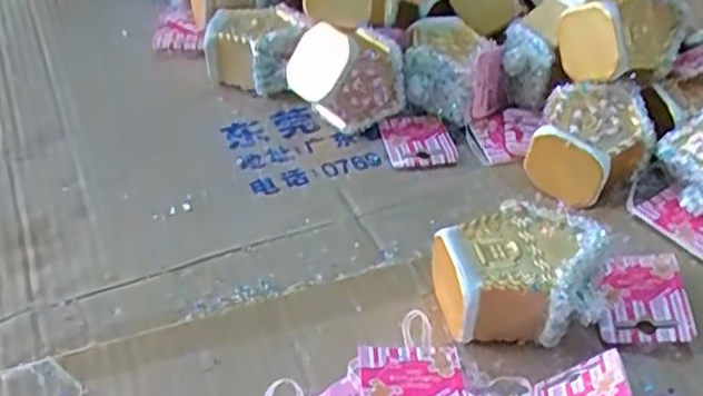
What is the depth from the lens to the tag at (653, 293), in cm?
39.3
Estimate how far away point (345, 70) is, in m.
0.498
